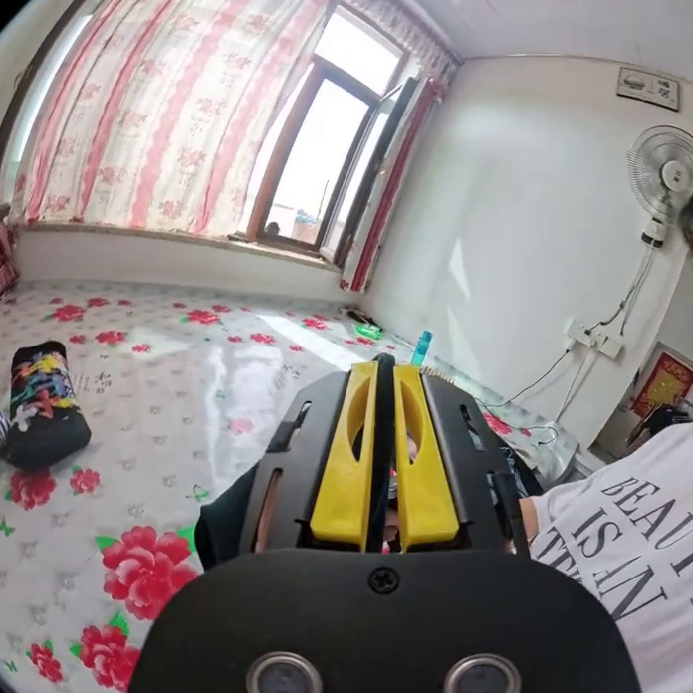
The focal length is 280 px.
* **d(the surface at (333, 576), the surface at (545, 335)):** 167cm
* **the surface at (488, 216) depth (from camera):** 154cm
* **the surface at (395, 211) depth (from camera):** 214cm
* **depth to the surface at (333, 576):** 4cm
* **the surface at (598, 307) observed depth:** 105cm
